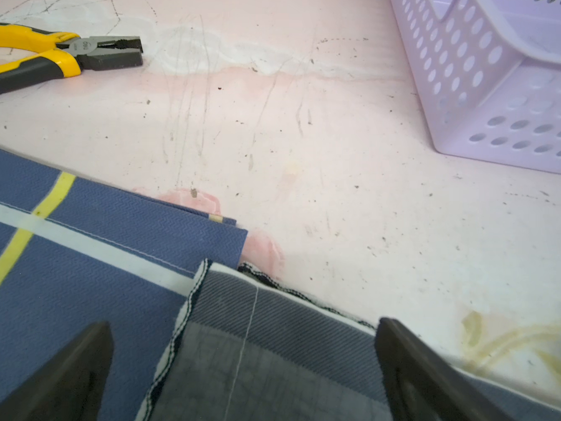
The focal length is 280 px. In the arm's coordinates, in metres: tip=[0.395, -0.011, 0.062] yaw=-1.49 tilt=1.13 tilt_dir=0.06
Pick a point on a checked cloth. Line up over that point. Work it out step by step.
Checked cloth: pixel (281, 367)
Where the gripper would land: (242, 349)
Offset right in the picture ≈ 0.017 m
Offset up in the picture ≈ -0.005 m
Picture right, in the arm's axes = (cos(yaw), sin(yaw)) = (cos(-1.49), sin(-1.49)) = (0.081, -0.997)
Picture up, in the arm's axes = (-sin(yaw), cos(yaw)) = (0.997, 0.081)
Move = offset right × picture right + offset up × picture up = 0.017 × (0.081, -0.997) + (-0.005) × (0.997, 0.081) = (-0.004, -0.017) m
Goal = tip + move = (0.395, -0.011) + (-0.004, -0.017) = (0.391, -0.028) m
Length of the move = √((-0.004)² + (-0.017)²) = 0.017 m
Lined up before the move (within 0.02 m)? 0.017 < 0.02, so yes
